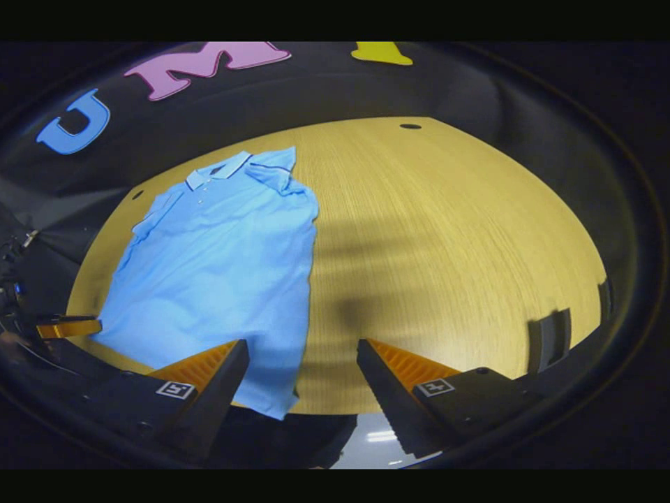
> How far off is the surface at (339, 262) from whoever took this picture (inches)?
9.0 in.
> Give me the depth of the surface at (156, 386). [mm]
44 mm.
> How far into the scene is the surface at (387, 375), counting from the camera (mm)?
91 mm.
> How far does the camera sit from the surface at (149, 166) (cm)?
45.1 cm.
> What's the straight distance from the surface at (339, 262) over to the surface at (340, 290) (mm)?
37 mm.
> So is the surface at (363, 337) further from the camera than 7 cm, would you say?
Yes.
